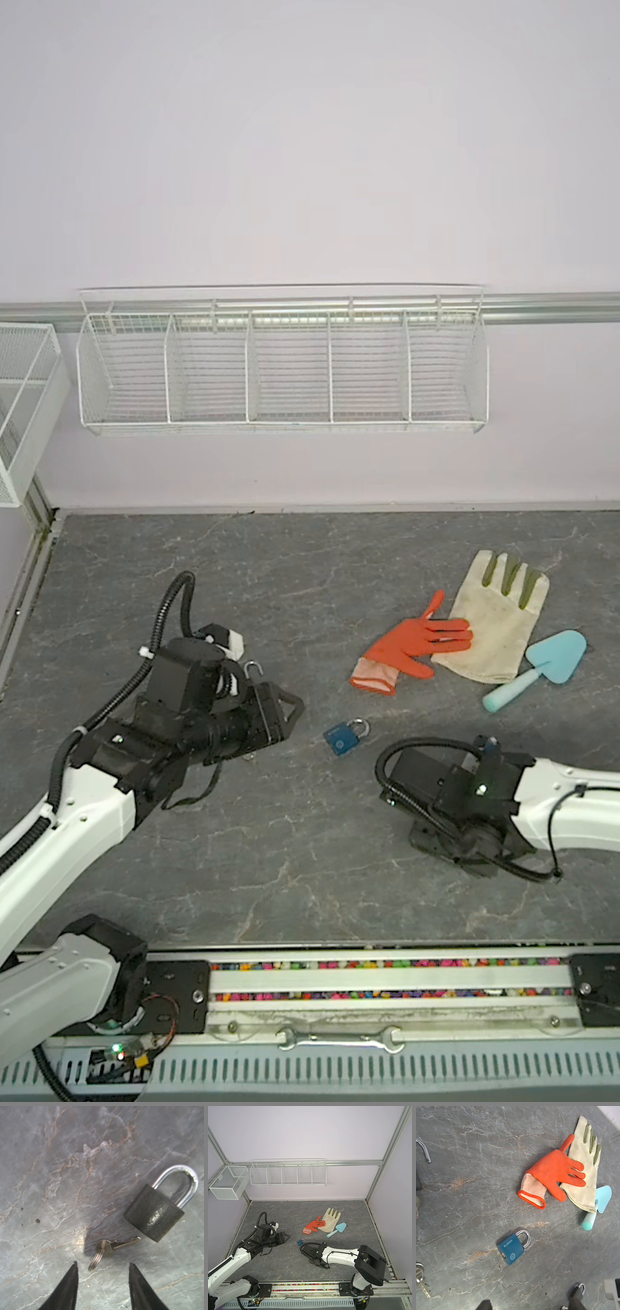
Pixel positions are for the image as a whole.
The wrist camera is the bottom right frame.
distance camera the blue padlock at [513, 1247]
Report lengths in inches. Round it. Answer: 9 in
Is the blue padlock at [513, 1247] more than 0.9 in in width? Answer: Yep
